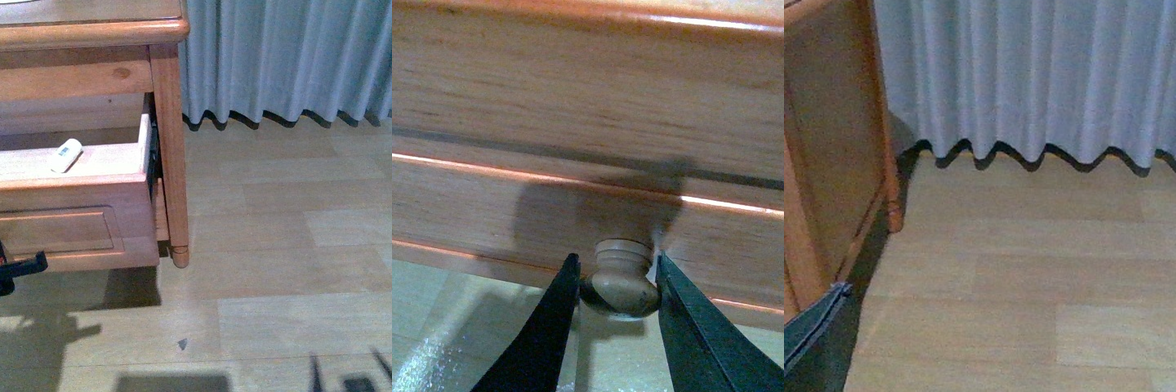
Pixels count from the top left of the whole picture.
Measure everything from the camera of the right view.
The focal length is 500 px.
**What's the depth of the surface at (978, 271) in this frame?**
926 millimetres

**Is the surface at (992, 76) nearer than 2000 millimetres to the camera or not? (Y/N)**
Y

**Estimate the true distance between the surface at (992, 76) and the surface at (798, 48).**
602 millimetres

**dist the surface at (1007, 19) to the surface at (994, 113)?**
219 millimetres

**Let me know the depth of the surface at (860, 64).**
816 millimetres

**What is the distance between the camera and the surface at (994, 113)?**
1146 millimetres

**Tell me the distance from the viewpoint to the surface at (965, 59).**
1073 millimetres

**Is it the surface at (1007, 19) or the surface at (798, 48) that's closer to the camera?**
the surface at (798, 48)

